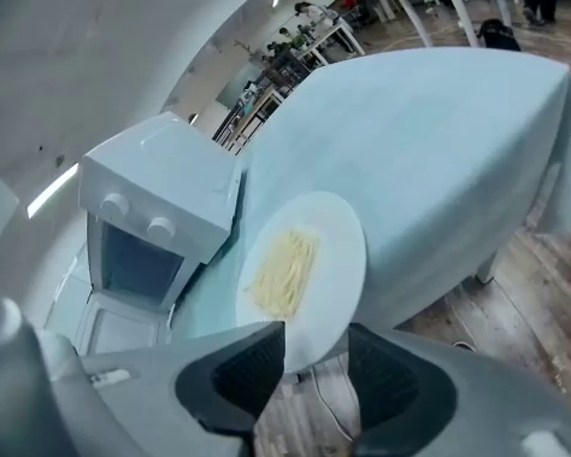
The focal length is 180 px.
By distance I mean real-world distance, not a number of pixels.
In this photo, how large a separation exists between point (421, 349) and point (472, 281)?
670 millimetres

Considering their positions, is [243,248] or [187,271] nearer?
[243,248]

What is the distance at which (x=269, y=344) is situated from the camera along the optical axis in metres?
0.083

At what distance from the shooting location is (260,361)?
7.5 cm

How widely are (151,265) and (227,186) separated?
0.433 meters

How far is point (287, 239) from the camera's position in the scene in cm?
16.0

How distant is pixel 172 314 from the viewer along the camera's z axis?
485 mm

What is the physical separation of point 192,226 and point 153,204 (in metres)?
0.061

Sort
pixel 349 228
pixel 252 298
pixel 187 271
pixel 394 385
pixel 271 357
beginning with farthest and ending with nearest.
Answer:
pixel 187 271, pixel 252 298, pixel 349 228, pixel 271 357, pixel 394 385

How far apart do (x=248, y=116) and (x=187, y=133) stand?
2466 mm

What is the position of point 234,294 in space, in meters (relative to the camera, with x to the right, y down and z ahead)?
(-0.069, 0.086, 0.232)

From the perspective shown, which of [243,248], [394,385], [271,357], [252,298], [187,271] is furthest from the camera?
[187,271]

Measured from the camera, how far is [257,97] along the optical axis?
7.794ft

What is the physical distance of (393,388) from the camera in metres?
0.053

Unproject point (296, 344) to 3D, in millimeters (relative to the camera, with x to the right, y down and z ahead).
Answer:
(5, 74, 106)

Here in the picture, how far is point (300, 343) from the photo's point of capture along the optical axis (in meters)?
0.104

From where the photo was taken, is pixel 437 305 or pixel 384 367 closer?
pixel 384 367

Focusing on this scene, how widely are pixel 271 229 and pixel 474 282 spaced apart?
0.688m

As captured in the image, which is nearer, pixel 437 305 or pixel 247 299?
pixel 247 299

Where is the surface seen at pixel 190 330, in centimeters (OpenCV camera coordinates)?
(-18.7, 19.2, 31.2)

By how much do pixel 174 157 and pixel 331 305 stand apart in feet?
1.148

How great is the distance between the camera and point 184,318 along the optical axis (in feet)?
1.221

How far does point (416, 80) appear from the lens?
0.123 meters
